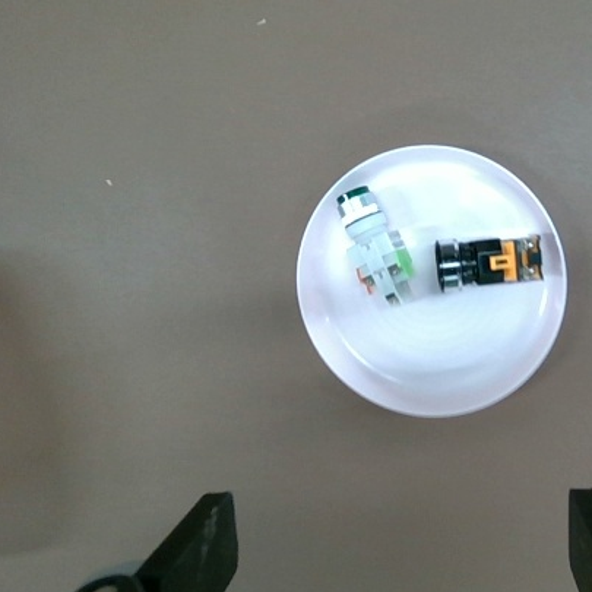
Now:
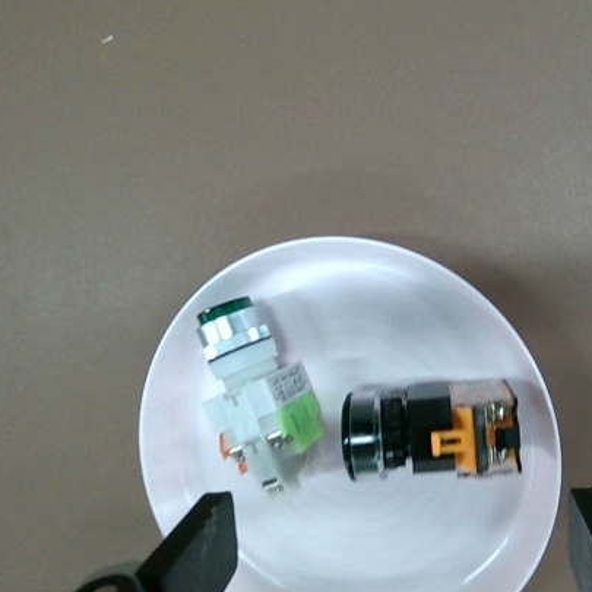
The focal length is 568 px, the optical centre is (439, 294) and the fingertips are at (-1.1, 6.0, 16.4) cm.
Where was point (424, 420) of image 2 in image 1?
[485, 251]
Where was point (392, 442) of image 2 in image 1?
[466, 266]
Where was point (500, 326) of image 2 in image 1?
[530, 201]
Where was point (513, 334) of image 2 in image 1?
[539, 204]
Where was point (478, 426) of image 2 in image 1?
[517, 251]
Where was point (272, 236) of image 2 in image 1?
[380, 148]
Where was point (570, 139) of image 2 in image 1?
[570, 83]
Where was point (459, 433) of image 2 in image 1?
[506, 256]
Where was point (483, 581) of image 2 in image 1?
[519, 357]
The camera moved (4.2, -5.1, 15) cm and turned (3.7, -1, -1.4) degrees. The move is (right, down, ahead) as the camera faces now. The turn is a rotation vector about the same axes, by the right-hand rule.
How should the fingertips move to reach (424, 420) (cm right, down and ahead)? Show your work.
In image 1: (485, 251)
Lens distortion: small
With the camera's turn undone = (485, 251) rotated by (-3.7, 1, 1.4) degrees = (495, 289)
Shift in y = 289 - 420 = -131 px
Pixels from centre = 289 - 294 = -5 px
Depth = (focal length · move down - pixels from centre · move ahead) / shift = (568 · (-5.1) - (-5) · 15) / (-131) = (-2896.8 - (-75)) / (-131) = -2821.8 / (-131) = 21.5 cm
Right of the camera = (x - centre x) · depth / focal length = (424 - 439) · 21.5 / 568 = -0.6 cm
Down from the camera = (y - centre y) · depth / focal length = (420 - 294) · 21.5 / 568 = 4.8 cm
Offset = (right, down, depth) - fingertips = (-0.6, 4.8, 21.5) - (-1.1, 6.0, 16.4) = (0.5, -1.2, 5.1) cm
Is that point where the fingertips would close? no
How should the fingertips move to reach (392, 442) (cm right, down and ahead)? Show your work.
In image 1: (466, 266)
Lens distortion: small
With the camera's turn undone = (466, 266) rotated by (-3.7, 1, 1.4) degrees = (476, 303)
Shift in y = 303 - 442 = -139 px
Pixels from centre = 303 - 294 = 9 px
Depth = (focal length · move down - pixels from centre · move ahead) / shift = (568 · (-5.1) - 9 · 15) / (-139) = (-2896.8 - 135) / (-139) = -3031.8 / (-139) = 21.8 cm
Right of the camera = (x - centre x) · depth / focal length = (392 - 439) · 21.8 / 568 = -1.8 cm
Down from the camera = (y - centre y) · depth / focal length = (442 - 294) · 21.8 / 568 = 5.7 cm
Offset = (right, down, depth) - fingertips = (-1.8, 5.7, 21.8) - (-1.1, 6.0, 16.4) = (-0.7, -0.3, 5.4) cm
Is that point where the fingertips would close? no
